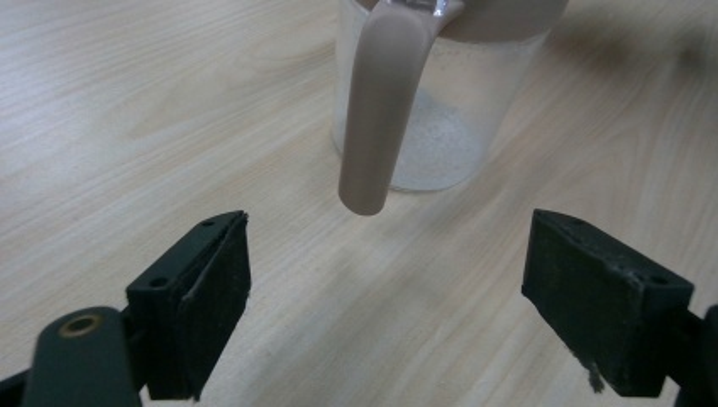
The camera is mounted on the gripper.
(1) How far off is the jar at pixel (441,109) from whoever took this picture?
[a] 3 inches [b] 5 inches
Solution: b
(2) Which sits closer to the camera, pixel (49,365) or pixel (12,253), in this frame?
[a] pixel (49,365) [b] pixel (12,253)
Solution: a
(3) how far apart the jar at pixel (441,109) and pixel (578,26)
[a] 17 inches [b] 10 inches [c] 3 inches [d] 6 inches
Solution: b
(4) State how much farther from the camera pixel (578,26) is than pixel (148,200).
[a] 10 inches [b] 6 inches
Solution: b
(5) Distance of pixel (332,360) from the lens? A rough figure will do.
Solution: 5 inches
(6) Where along the depth axis is pixel (2,236), counting from the camera?
[a] 5 inches [b] 8 inches
Solution: a
